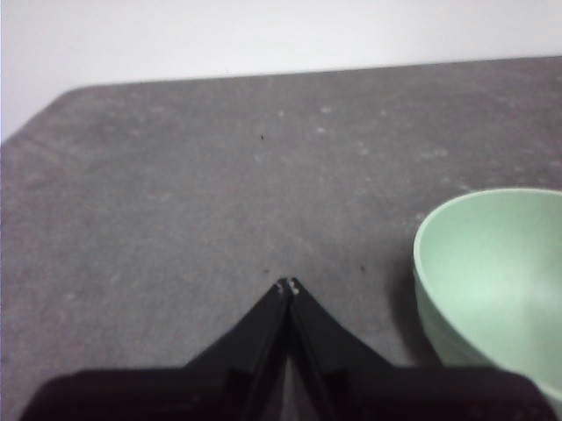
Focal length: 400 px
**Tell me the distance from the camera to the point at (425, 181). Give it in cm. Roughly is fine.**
41

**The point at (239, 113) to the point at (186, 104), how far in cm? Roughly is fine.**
10

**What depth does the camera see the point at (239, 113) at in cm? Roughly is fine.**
60

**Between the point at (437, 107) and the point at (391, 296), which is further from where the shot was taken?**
point at (437, 107)

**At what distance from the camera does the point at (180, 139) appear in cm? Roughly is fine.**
53

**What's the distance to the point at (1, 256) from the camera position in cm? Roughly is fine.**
34

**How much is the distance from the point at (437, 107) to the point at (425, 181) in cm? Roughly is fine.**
22

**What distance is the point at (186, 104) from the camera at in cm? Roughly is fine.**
64

